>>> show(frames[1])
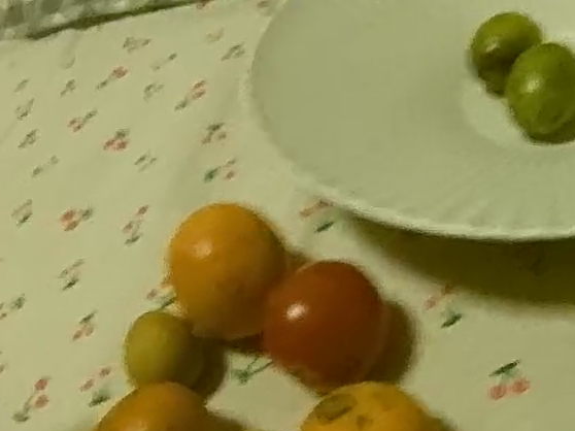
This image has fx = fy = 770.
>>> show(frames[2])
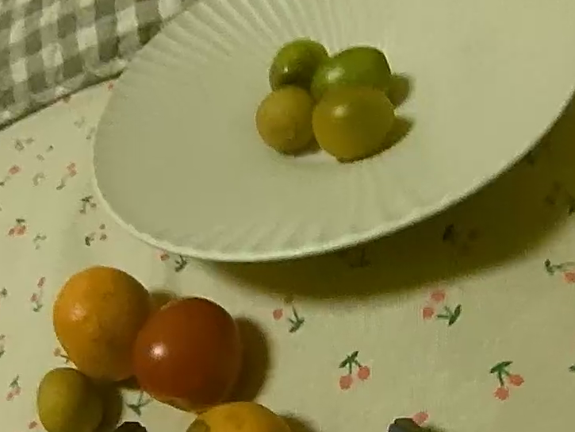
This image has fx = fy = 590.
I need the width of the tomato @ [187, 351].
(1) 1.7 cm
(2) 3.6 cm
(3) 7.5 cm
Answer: (2)
